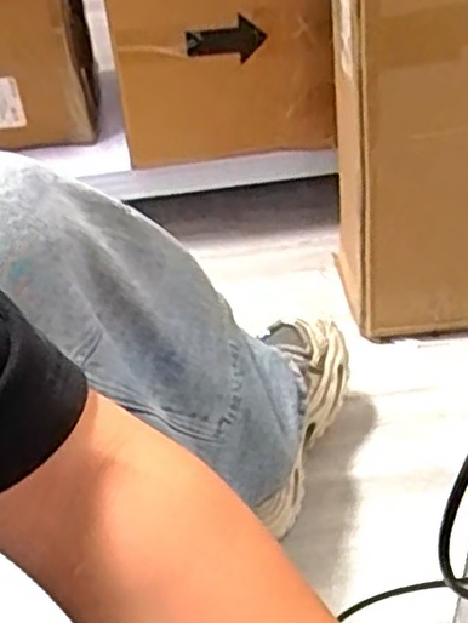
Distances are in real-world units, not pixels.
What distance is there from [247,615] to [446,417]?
0.711m

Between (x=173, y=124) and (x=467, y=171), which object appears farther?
(x=173, y=124)

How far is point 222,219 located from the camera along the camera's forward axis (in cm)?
134.3

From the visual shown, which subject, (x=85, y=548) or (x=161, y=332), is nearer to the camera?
(x=85, y=548)

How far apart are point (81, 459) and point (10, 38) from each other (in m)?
0.997

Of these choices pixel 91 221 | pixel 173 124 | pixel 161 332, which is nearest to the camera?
pixel 91 221

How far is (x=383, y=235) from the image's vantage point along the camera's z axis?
1.023 m

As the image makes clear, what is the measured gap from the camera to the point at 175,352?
593 mm

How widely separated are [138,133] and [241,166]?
15.9 centimetres

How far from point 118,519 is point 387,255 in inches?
30.79

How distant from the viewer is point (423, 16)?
851mm

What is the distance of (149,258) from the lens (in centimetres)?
57.0

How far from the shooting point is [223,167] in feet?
3.964

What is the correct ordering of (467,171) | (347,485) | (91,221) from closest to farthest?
1. (91,221)
2. (347,485)
3. (467,171)

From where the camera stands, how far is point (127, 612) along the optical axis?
306 mm

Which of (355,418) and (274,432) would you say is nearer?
(274,432)

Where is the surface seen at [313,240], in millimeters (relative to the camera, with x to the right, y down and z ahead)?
(126, -108, 1284)

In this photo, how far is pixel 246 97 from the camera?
113.6 centimetres

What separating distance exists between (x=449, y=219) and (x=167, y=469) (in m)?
0.763

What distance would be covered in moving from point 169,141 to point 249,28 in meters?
0.180

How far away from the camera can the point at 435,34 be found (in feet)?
2.823

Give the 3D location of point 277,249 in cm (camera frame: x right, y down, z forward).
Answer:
(6.9, -9.5, 128.8)

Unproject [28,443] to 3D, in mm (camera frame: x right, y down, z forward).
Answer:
(-75, 49, 292)
